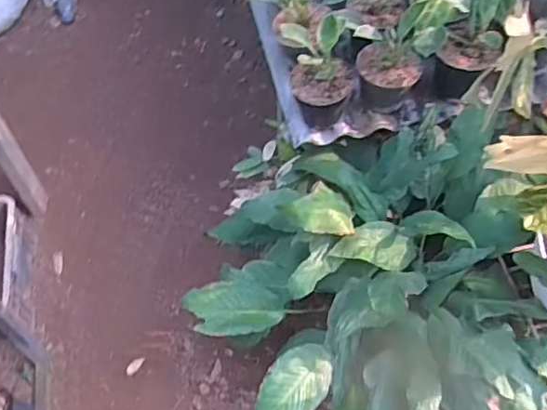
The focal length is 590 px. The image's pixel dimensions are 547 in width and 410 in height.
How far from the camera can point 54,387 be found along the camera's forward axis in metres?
1.412

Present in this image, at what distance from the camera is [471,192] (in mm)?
1068

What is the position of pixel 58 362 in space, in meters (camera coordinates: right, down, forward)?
(-0.530, 0.387, 1.442)

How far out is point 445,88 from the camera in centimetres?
114.6

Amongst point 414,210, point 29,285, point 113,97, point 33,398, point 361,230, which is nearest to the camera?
point 361,230

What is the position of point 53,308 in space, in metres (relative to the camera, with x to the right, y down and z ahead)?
(-0.568, 0.267, 1.513)

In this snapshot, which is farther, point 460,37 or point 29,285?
point 29,285

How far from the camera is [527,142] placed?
0.622 meters

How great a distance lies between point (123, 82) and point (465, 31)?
1.193 meters

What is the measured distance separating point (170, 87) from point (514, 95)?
4.308ft

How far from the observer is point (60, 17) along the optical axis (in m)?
1.978

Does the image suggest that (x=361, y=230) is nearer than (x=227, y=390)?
Yes

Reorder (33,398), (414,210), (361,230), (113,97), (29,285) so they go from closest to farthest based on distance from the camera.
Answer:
(361,230), (414,210), (33,398), (29,285), (113,97)

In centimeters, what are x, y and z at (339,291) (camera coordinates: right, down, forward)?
(11.4, 15.1, 102.9)

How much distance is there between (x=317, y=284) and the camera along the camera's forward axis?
1.040 metres

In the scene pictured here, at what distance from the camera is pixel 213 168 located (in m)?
1.710

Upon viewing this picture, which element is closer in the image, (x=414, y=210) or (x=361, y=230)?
(x=361, y=230)

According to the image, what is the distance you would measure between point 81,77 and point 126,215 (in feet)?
1.806

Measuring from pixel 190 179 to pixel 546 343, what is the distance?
103.7 cm

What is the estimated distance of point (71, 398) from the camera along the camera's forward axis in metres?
1.399

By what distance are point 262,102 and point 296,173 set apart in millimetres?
627

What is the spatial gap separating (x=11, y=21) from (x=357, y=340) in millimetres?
1583

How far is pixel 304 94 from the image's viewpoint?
3.458 ft
